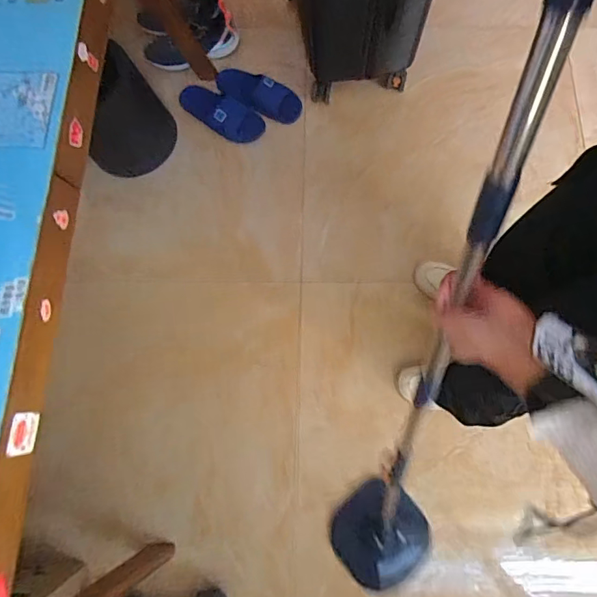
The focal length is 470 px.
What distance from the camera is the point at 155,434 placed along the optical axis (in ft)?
4.116

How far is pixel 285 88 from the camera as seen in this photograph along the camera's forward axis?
1.319m

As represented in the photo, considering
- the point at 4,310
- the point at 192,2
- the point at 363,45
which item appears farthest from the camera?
the point at 192,2

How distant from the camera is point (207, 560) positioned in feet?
3.887

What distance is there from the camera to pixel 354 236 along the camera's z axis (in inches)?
50.16

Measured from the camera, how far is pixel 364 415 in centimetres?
117.9

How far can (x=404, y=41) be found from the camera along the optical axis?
111.5 centimetres

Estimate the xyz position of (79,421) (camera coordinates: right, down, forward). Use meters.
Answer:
(-0.516, 0.280, 1.209)

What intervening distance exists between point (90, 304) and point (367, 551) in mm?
883

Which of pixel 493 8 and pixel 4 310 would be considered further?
pixel 493 8

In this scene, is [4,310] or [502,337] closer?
[502,337]

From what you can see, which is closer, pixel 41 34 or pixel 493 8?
pixel 41 34

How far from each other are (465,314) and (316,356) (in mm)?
1028

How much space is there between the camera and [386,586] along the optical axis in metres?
1.171

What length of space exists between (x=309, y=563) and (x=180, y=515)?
319mm

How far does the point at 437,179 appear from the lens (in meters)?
1.276

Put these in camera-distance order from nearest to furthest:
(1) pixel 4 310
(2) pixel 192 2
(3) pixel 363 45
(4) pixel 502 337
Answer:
(4) pixel 502 337, (1) pixel 4 310, (3) pixel 363 45, (2) pixel 192 2

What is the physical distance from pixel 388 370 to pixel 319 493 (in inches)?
12.82

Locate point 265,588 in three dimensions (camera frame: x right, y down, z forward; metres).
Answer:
(-0.068, 0.636, 1.176)

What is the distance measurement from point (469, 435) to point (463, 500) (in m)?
0.144

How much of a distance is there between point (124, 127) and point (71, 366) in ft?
2.017

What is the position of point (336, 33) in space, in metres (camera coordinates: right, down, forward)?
(0.094, -0.658, 1.063)

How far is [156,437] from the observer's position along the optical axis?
1.252m
